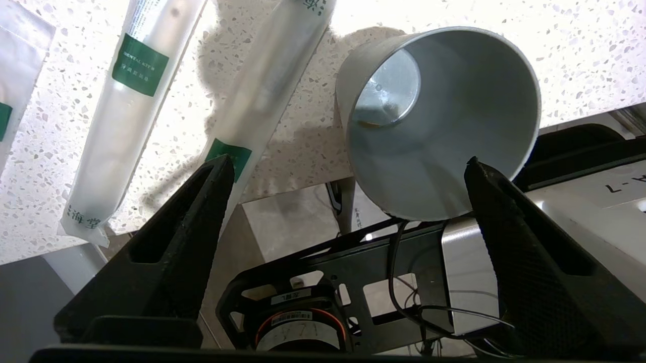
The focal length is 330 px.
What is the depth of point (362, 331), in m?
0.362
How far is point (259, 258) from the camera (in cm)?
143.7
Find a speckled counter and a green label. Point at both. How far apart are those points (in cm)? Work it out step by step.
Speckled counter: at (313, 146), depth: about 24.4 cm
Green label: at (141, 65), depth: about 19.6 cm
Difference in the image plane: about 11.2 cm
Depth difference = 24.4 - 19.6 = 4.8 cm
Distance = sqrt(difference in the image plane^2 + depth difference^2) = sqrt(11.2^2 + 4.8^2) = 12.2 cm
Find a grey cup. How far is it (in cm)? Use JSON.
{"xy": [439, 121], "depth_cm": 20.0}
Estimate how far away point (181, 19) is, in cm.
19.4
